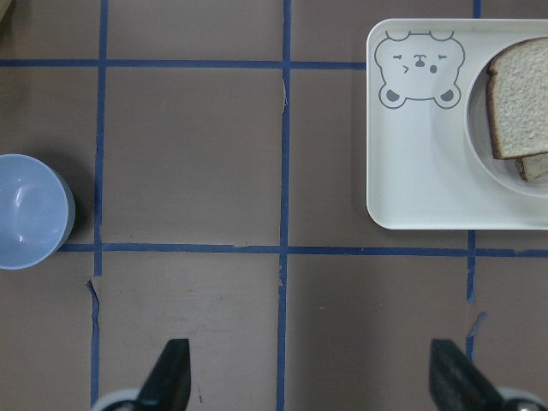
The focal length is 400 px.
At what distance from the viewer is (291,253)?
509 mm

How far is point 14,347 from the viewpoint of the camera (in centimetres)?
51.1

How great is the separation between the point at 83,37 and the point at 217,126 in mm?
212

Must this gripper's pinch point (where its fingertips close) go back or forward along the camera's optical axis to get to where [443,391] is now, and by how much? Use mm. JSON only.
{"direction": "back", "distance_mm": 26}

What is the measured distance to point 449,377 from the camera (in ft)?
0.425

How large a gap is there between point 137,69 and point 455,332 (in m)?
0.530

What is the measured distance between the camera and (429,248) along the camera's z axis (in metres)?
0.505

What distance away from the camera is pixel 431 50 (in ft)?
1.672

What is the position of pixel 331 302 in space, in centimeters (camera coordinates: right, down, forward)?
(6.9, 12.5, 50.7)

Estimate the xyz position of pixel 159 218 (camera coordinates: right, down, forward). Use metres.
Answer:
(-0.152, 0.018, 0.511)

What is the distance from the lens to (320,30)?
512 mm

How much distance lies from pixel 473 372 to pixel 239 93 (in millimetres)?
452

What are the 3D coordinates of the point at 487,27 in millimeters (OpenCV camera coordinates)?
(270, -228, 508)

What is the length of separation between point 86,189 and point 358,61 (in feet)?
1.278

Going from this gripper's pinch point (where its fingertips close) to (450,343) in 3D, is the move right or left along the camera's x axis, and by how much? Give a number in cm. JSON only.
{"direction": "right", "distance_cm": 5.0}

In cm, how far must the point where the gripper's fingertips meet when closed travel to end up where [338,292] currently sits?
35.7

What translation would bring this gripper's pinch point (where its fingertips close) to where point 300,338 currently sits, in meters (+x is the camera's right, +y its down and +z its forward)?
(0.018, 0.113, 0.346)

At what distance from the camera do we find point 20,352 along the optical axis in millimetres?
511

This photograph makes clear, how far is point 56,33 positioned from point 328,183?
407 millimetres

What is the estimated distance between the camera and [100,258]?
512 mm

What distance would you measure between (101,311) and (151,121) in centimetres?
25.4

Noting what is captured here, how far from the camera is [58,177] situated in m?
0.472
